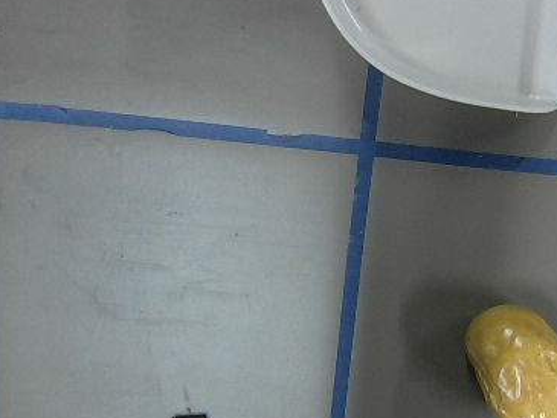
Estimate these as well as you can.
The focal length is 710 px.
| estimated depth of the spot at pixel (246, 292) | 0.47 m |
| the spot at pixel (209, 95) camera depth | 0.46 m |
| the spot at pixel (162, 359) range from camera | 0.48 m |
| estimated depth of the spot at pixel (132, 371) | 0.48 m |
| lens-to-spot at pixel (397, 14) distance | 0.44 m |
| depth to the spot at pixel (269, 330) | 0.47 m |
